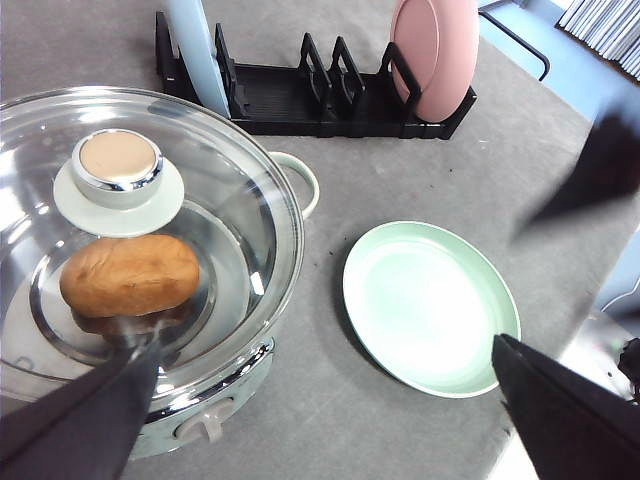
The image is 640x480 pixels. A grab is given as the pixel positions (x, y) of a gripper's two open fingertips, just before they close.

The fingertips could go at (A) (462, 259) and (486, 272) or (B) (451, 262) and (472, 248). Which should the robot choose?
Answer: B

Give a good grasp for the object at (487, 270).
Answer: [[450, 266], [483, 251]]

